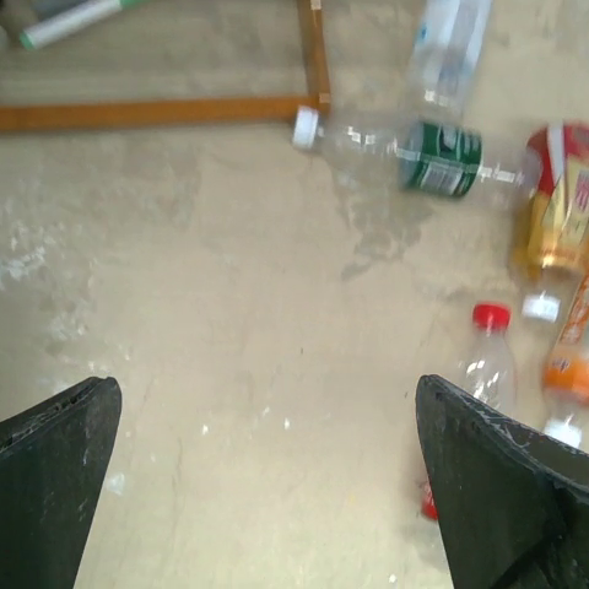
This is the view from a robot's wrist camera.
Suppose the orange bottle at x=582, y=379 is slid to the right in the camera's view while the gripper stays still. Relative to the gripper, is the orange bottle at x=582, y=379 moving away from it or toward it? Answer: Away from it
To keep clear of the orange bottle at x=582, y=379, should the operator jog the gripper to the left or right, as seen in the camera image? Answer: Left
